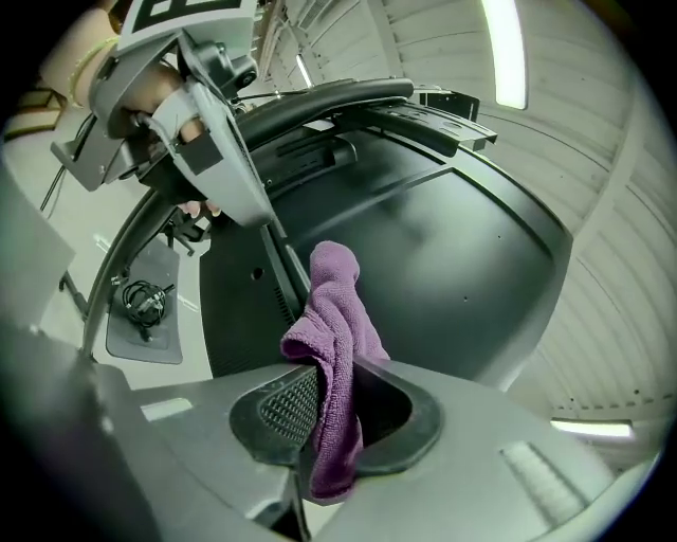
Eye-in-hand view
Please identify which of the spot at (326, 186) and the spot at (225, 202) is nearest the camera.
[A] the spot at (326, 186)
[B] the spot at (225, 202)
[B]

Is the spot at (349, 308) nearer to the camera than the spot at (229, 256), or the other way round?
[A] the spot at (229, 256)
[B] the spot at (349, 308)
[B]

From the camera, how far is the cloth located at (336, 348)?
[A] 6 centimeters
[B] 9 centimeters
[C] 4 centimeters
[B]

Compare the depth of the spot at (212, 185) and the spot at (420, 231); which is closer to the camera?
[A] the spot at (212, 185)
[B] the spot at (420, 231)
[A]

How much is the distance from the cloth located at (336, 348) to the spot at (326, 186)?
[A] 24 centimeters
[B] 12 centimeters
[A]

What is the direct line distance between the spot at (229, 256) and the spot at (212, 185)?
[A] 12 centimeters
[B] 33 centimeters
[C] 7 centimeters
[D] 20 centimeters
[A]

